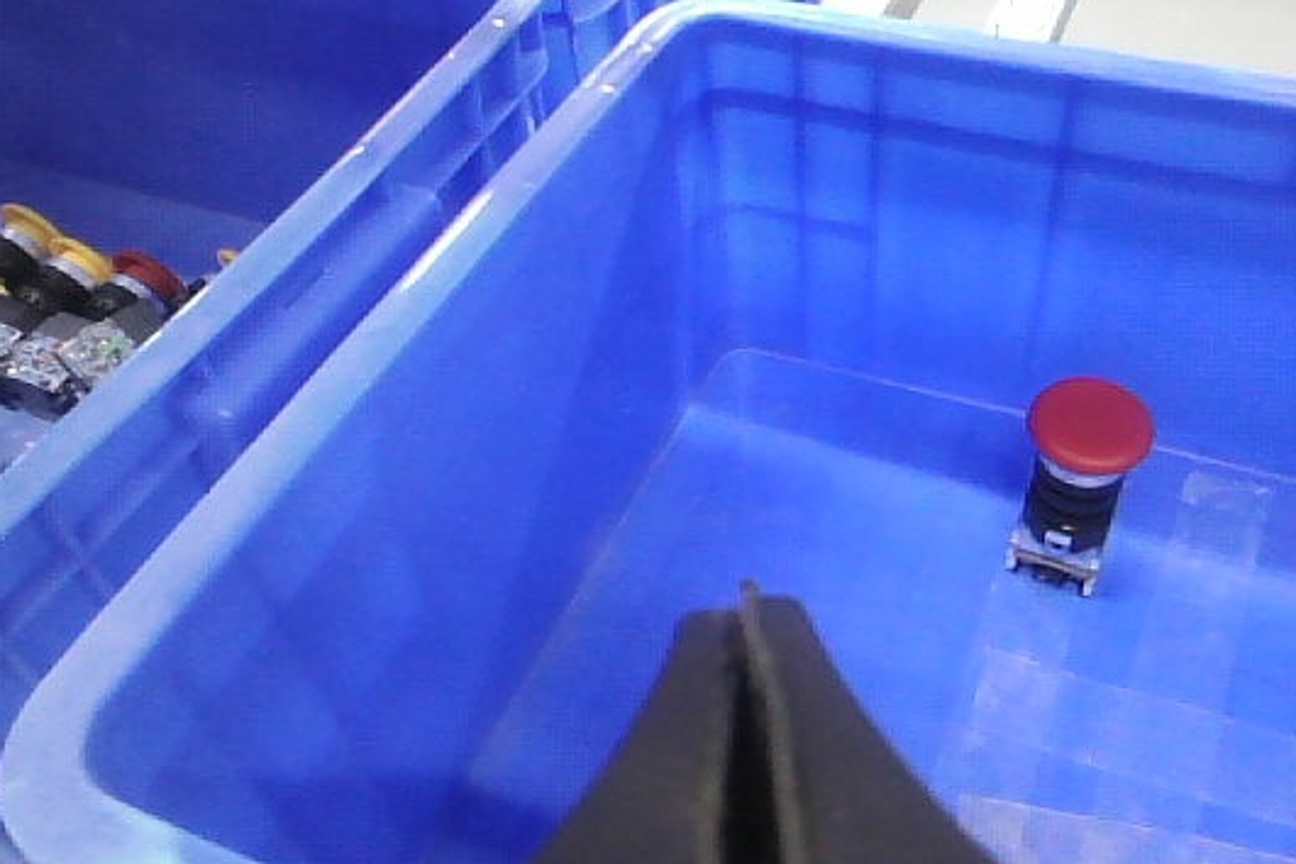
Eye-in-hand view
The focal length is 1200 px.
check: width of the red button near <1094, 425> < 1 inch? Answer yes or no. -> no
